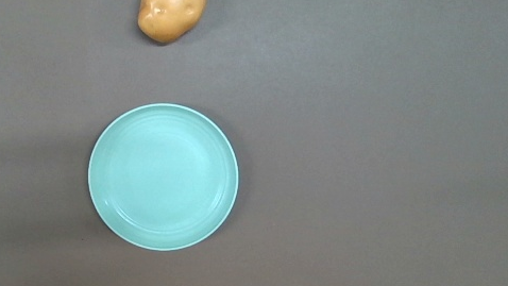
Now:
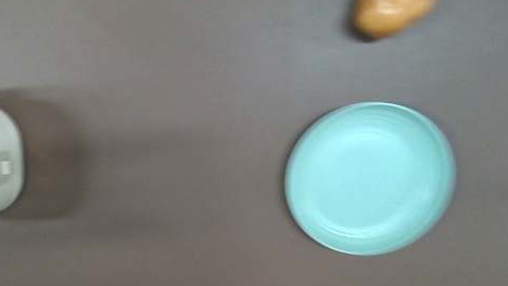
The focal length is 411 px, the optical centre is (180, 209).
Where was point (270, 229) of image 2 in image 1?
[82, 225]
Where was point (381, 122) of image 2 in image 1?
[174, 123]
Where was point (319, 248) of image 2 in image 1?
[130, 244]
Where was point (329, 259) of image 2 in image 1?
[141, 255]
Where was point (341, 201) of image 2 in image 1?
[144, 198]
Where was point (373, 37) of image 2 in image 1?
[158, 41]
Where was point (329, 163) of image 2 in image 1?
[130, 161]
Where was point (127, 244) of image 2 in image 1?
out of view
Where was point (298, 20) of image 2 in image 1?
[91, 21]
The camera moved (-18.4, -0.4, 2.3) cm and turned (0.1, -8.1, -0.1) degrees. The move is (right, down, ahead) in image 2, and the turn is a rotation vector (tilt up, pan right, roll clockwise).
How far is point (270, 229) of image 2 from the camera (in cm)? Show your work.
In image 1: (82, 225)
Lens distortion: small
Without the rotation = (82, 225) rotated by (-0.1, 8.1, 0.1) degrees = (142, 225)
Parallax in x = 142 - 270 = -128 px
Pixels from centre = 142 - 180 = -38 px
Depth = (focal length * move right - pixels from centre * move ahead) / parallax = (411 * (-18.4) - (-38) * 2.3) / (-128) = (-7562.4 - (-87.4)) / (-128) = -7475 / (-128) = 58.4 cm
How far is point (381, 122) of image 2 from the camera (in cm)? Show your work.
In image 1: (174, 123)
Lens distortion: small
Without the rotation = (174, 123) rotated by (-0.1, 8.1, 0.1) degrees = (233, 123)
Parallax in x = 233 - 381 = -148 px
Pixels from centre = 233 - 180 = 53 px
Depth = (focal length * move right - pixels from centre * move ahead) / parallax = (411 * (-18.4) - 53 * 2.3) / (-148) = (-7562.4 - 121.9) / (-148) = -7684.3 / (-148) = 51.9 cm
